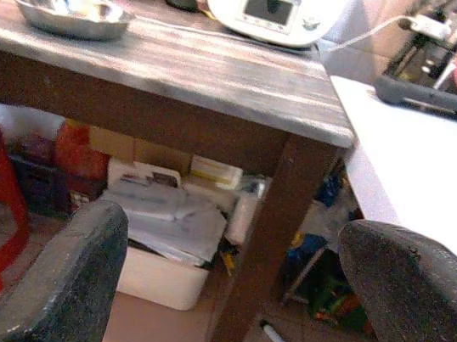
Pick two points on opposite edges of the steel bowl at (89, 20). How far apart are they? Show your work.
Real size ≈ 13.0 cm
Edge pixels: (27, 20), (130, 20)
Apparent size = 130 − 27 = 103 px
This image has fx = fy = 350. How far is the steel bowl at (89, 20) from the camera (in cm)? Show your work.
Depth = focal length × real size / apparent size = 350 × 13.0 / 103 = 44.2 cm
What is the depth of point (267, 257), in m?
0.546
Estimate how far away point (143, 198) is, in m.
0.934
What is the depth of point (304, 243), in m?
0.836
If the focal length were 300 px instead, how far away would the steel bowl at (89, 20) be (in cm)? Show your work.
Depth = focal length × real size / apparent size = 300 × 13.0 / 103 = 37.9 cm
